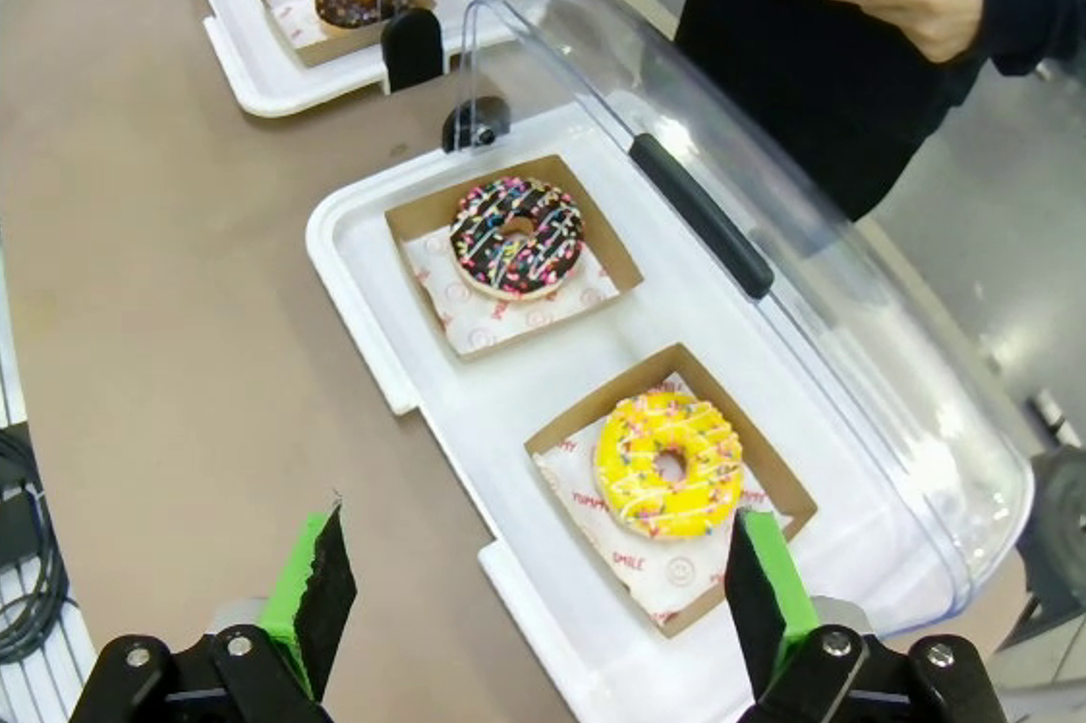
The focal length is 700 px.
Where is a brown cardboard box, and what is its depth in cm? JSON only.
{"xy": [775, 474], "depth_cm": 41.7}
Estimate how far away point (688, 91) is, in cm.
35.8
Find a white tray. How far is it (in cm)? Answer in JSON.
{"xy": [654, 696], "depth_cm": 37.0}
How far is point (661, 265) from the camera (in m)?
0.514
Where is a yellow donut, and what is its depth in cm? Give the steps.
Pixel: (659, 424)
Edge pixels: (596, 464), (741, 464)
Size in the image = 741 - 596 = 145 px
Physical size: about 9.0 cm
Distance = focal length * physical size / size in the image = 700 * 9.0 / 145 = 43.4 cm
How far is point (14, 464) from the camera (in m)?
0.530
